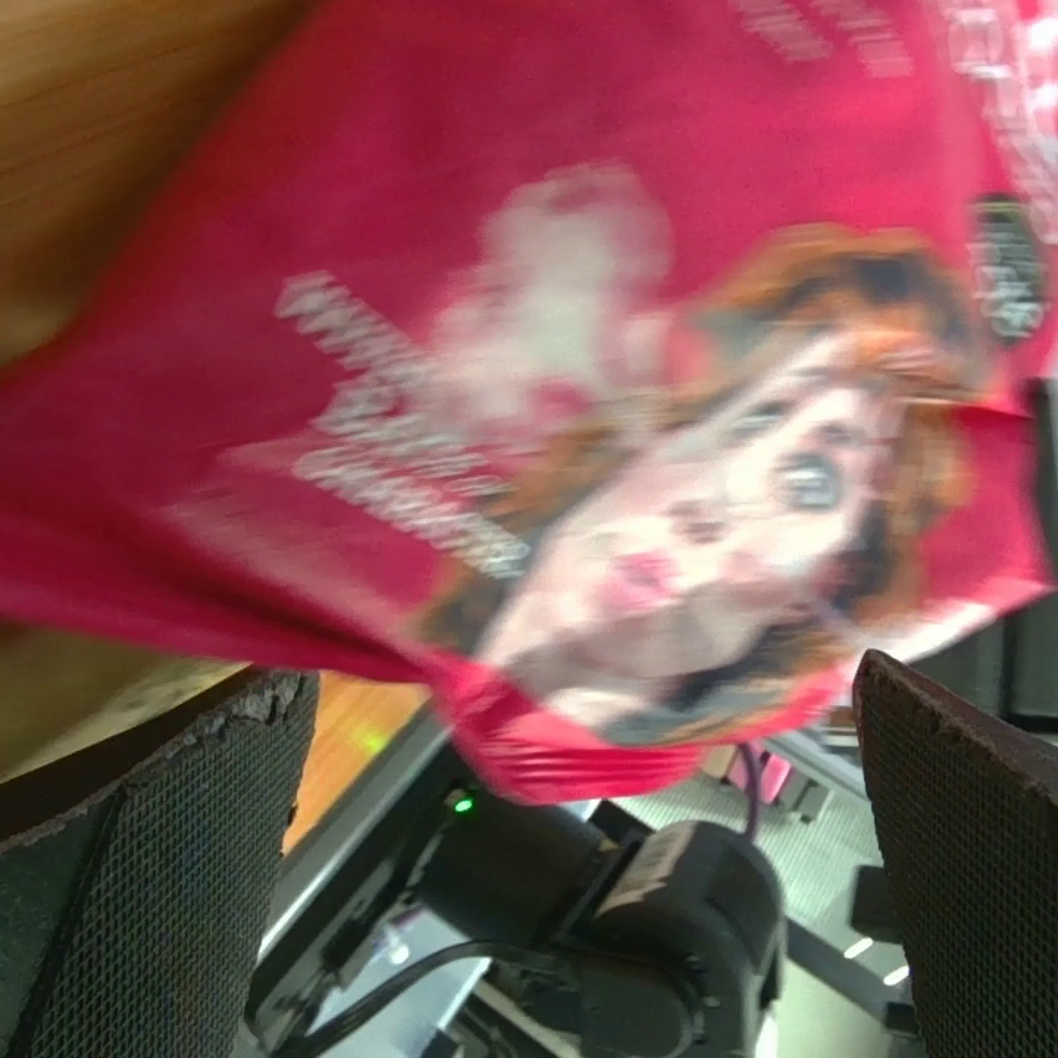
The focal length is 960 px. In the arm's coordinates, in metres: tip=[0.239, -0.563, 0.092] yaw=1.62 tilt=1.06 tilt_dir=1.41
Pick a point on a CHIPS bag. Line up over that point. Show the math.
CHIPS bag: at (517, 416)
Spot straight below the gripper: (582, 660)
Error right in the picture ≈ 0.013 m (measured in the arm's xy plane; from this camera angle, the point appears left of the landing spot)
Error up in the picture ≈ 0.035 m
Picture right, in the arm's axes = (cos(yaw), sin(yaw)) = (cos(1.62), sin(1.62)) = (-0.049, 0.999)
Picture up, in the arm's axes = (-sin(yaw), cos(yaw)) = (-0.999, -0.049)
Move = error right · picture right + error up · picture up = 0.013 · (-0.049, 0.999) + 0.035 · (-0.999, -0.049) = (-0.036, 0.011) m
New position = tip + move = (0.239, -0.563) + (-0.036, 0.011) = (0.203, -0.552) m
Distance to move = √((-0.036)² + 0.011²) = 0.038 m
Lined up already (within 0.02 m)? 0.038 ≥ 0.02, so no
